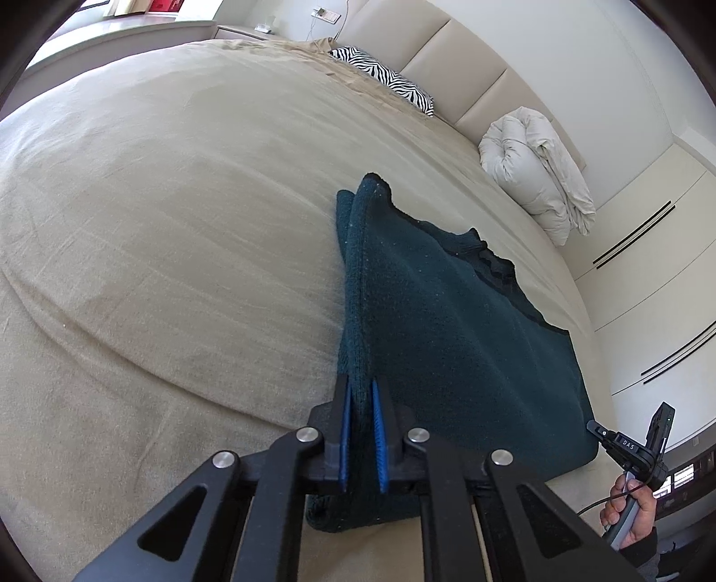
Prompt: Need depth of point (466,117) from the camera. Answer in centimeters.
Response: about 127 centimeters

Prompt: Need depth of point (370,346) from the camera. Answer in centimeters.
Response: about 15 centimeters

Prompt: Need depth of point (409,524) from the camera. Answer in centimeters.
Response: about 12 centimeters

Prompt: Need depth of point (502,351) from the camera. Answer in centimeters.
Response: about 24 centimeters

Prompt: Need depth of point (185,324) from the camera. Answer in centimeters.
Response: about 10 centimeters

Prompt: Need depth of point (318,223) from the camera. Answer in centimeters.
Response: about 19 centimeters

